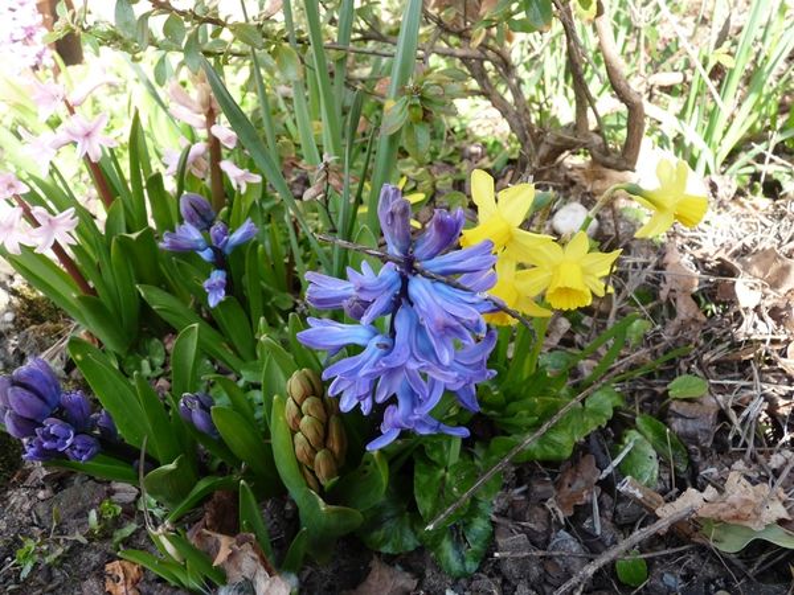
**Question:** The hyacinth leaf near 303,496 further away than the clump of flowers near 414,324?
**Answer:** Yes.

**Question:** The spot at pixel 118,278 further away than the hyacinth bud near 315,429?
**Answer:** Yes.

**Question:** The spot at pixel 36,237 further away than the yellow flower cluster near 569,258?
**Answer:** Yes.

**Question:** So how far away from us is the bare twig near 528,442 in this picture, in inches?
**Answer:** Around 21.8 in.

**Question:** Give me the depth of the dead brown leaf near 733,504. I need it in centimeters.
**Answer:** Around 56.5 cm.

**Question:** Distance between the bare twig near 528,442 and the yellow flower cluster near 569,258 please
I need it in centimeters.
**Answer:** Around 11.0 cm.

